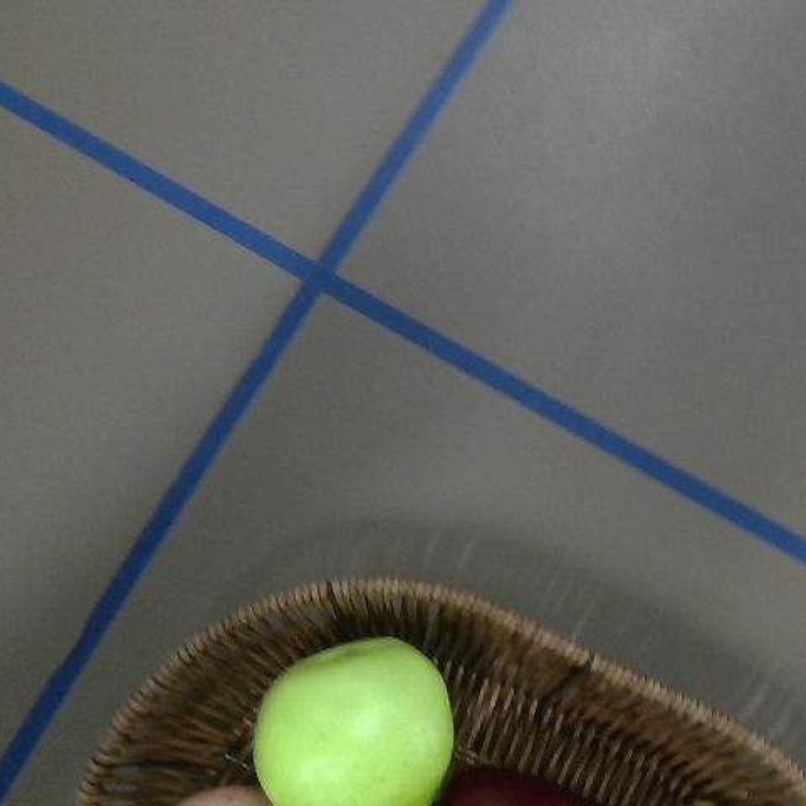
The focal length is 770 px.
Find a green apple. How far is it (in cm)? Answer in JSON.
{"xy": [355, 726], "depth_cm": 26.1}
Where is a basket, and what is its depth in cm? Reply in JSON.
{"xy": [546, 709], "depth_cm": 31.9}
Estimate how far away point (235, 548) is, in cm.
33.5
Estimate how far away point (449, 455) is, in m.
0.339
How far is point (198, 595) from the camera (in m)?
0.333
